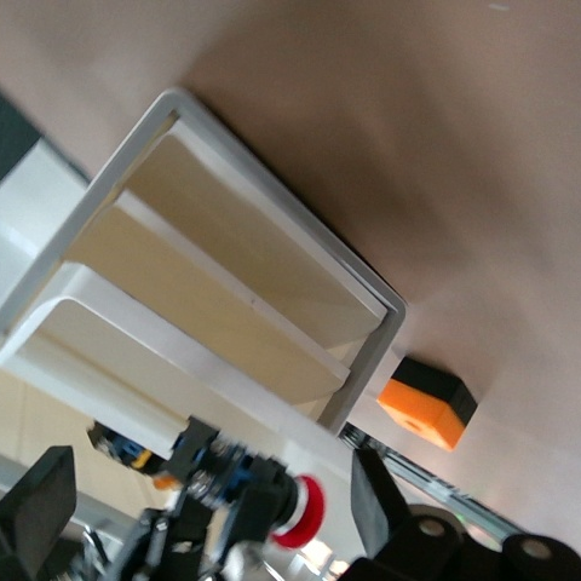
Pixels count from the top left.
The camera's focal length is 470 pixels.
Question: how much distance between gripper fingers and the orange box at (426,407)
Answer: 42.0 cm

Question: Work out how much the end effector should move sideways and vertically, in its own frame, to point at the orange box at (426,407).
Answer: 21.5 cm to the right, 9.3 cm down

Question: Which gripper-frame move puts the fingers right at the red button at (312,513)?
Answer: 5.1 cm to the right, 7.3 cm down, 10.0 cm forward

